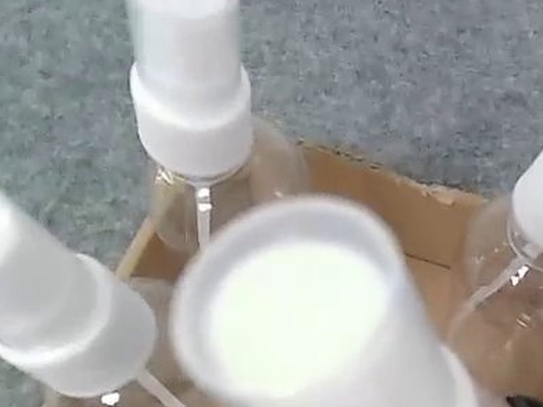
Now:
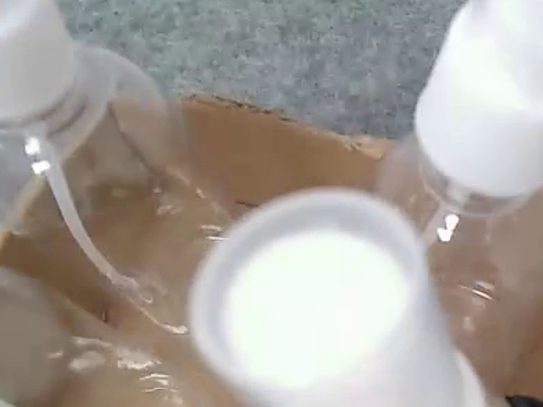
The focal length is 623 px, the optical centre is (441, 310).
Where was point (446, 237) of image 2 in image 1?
[516, 282]
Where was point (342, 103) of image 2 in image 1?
[408, 144]
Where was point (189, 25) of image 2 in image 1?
[277, 65]
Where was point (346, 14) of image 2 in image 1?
[415, 66]
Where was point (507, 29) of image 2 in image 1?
out of view
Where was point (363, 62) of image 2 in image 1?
[427, 110]
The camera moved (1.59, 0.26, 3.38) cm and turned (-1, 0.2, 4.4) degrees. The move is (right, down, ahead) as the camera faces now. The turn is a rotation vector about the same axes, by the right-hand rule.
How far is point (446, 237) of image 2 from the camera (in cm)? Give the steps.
Same point in image 1: (516, 282)
Lens distortion: small
Without the rotation = (516, 282) rotated by (1, -0.2, -4.4) degrees = (511, 266)
Disparity in x = 511 − 446 = 65 px
Pixels from centre = 511 − 441 = 70 px
Depth = (focal length × move right − pixels from centre × move ahead) / disparity = (623 × 1.59 − 70 × 3.38) / 65 = (990.57 − 236.6) / 65 = 753.97 / 65 = 11.6 cm
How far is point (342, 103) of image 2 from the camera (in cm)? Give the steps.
Same point in image 1: (408, 144)
Lens distortion: small
Without the rotation = (408, 144) rotated by (1, -0.2, -4.4) degrees = (393, 135)
Disparity in x = 393 − 342 = 51 px
Pixels from centre = 393 − 441 = -48 px
Depth = (focal length × move right − pixels from centre × move ahead) / disparity = (623 × 1.59 − (-48) × 3.38) / 51 = (990.57 − (-162.24)) / 51 = 1152.81 / 51 = 22.6 cm
